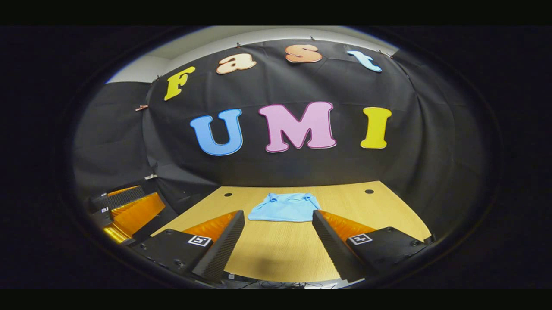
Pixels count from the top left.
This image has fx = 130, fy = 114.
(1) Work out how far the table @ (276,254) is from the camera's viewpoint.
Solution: About 34 cm.
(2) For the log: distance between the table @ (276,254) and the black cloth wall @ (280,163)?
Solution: About 55 cm.
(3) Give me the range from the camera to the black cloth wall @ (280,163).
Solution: About 76 cm.
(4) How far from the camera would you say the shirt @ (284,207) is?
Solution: About 64 cm.
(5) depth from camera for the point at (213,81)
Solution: About 53 cm.
